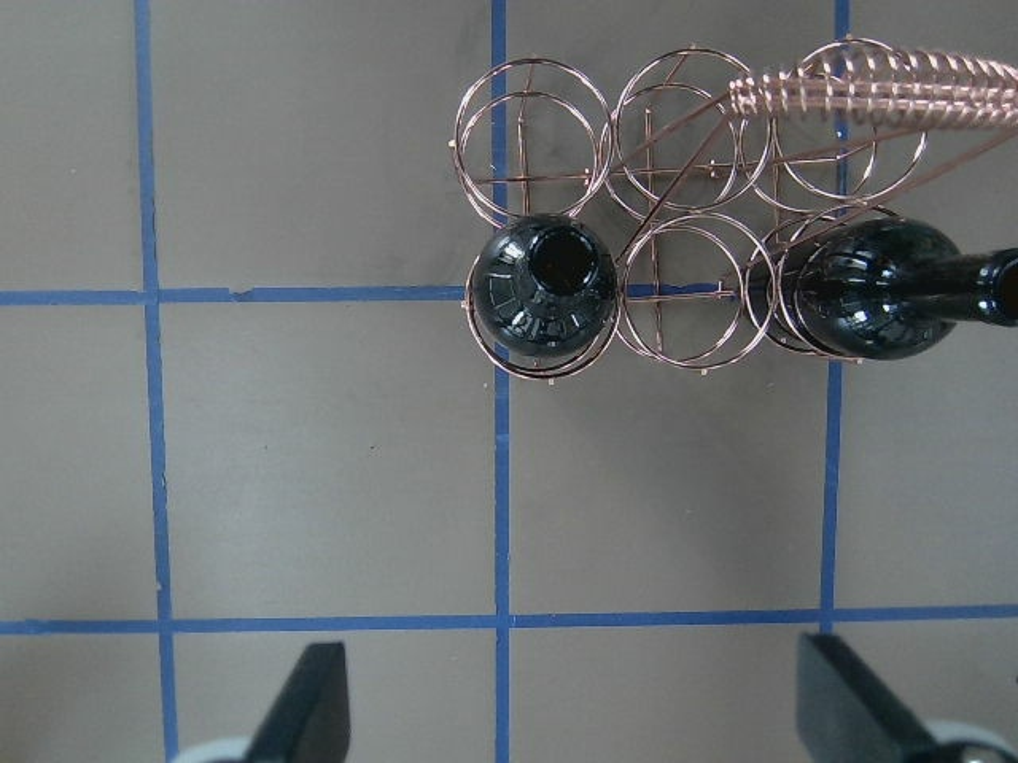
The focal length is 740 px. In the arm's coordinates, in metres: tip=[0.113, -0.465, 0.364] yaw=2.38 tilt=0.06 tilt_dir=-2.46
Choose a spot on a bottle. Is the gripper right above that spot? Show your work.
Bottle: at (543, 294)
Spot straight below the gripper: (527, 446)
Error right in the picture: about 0.000 m
Error up in the picture: about 0.087 m
Picture right, in the arm's axes = (cos(yaw), sin(yaw)) = (cos(2.38), sin(2.38)) = (-0.724, 0.690)
Picture up, in the arm's axes = (-sin(yaw), cos(yaw)) = (-0.690, -0.724)
Move = error right * picture right + error up * picture up = 0.000 * (-0.724, 0.690) + 0.087 * (-0.690, -0.724) = (-0.060, -0.063) m
New position = tip + move = (0.113, -0.465) + (-0.060, -0.063) = (0.053, -0.528) m
Length of the move = sqrt((-0.060)^2 + (-0.063)^2) = 0.087 m
Lined up (within 0.02 m)? 0.087 >= 0.02, so no
